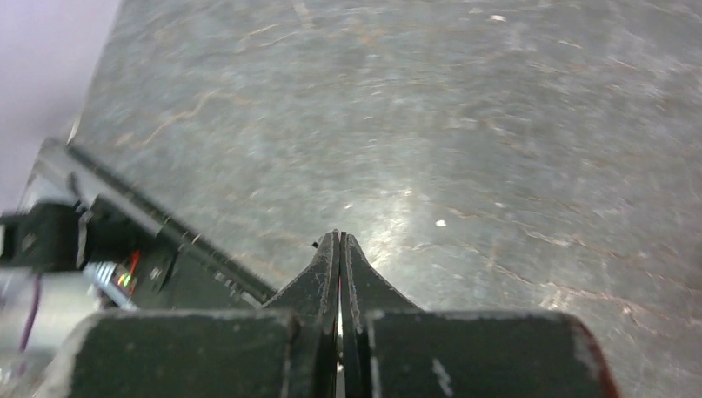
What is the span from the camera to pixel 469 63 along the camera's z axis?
36.4cm

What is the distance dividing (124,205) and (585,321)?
58.6 cm

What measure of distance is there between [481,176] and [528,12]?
0.158 meters

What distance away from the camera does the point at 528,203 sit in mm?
330

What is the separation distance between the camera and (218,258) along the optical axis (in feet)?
1.544

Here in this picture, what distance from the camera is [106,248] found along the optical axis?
48.2cm

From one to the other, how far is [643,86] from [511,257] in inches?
6.83

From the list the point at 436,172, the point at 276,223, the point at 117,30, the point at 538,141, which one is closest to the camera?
the point at 538,141

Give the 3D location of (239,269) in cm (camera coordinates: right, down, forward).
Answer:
(-13.6, 8.6, 45.6)

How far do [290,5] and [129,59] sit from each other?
30.9cm

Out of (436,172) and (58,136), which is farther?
(58,136)

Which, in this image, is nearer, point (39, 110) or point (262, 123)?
point (262, 123)

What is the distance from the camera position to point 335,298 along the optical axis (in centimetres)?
8.6

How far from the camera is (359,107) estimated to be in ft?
1.338

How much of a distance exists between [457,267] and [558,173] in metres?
0.119

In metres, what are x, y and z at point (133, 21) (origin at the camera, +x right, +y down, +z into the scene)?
(-0.354, -0.289, 0.596)

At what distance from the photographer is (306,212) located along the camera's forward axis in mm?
422

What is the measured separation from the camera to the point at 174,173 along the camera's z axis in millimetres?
519

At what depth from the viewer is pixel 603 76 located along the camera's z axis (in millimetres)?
316

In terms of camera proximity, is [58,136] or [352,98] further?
[58,136]

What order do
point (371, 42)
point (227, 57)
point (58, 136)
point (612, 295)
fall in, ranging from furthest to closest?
1. point (58, 136)
2. point (227, 57)
3. point (371, 42)
4. point (612, 295)

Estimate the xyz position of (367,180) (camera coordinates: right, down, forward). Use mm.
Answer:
(17, -19, 395)

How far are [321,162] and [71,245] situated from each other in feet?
1.003
